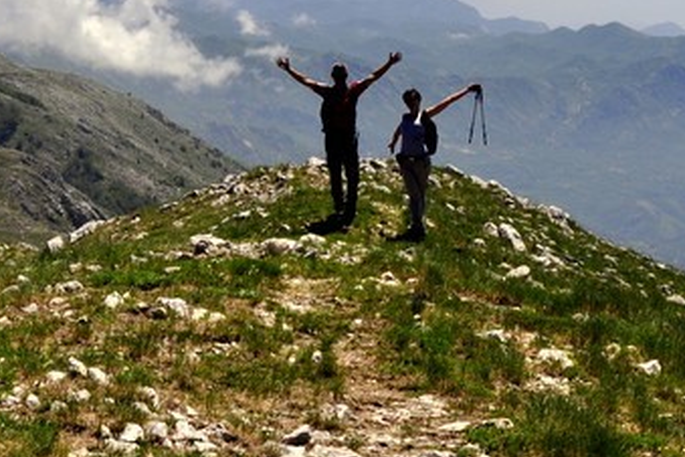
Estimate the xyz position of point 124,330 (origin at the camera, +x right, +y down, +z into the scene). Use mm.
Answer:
(-3714, 1761, 17508)

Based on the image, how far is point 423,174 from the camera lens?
25518 mm

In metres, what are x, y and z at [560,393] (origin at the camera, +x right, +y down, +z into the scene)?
(3.62, 2.74, 16.30)

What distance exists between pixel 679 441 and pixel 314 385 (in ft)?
18.9

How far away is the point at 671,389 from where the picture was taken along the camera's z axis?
679 inches

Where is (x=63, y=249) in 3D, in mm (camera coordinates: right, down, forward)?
(-8929, 703, 33091)

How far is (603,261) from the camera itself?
31.3 m

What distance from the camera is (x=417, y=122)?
2526 centimetres

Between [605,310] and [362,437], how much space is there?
9.15 meters

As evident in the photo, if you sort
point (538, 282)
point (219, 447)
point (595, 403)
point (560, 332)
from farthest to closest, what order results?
point (538, 282)
point (560, 332)
point (595, 403)
point (219, 447)

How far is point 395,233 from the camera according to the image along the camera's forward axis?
1047 inches

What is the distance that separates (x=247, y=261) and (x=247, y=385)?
719 centimetres

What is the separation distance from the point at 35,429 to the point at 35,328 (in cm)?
449

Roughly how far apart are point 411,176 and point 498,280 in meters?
4.38

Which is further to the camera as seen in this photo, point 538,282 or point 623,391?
point 538,282

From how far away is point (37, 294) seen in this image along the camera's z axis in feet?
66.2

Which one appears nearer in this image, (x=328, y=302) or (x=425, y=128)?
(x=328, y=302)

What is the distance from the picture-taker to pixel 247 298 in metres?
20.0

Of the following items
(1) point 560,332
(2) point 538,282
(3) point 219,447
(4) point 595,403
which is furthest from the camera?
(2) point 538,282

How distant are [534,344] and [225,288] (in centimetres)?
649

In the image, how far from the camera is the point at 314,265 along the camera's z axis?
2235 centimetres

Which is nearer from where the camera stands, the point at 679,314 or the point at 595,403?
the point at 595,403

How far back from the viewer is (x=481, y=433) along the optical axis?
1437cm
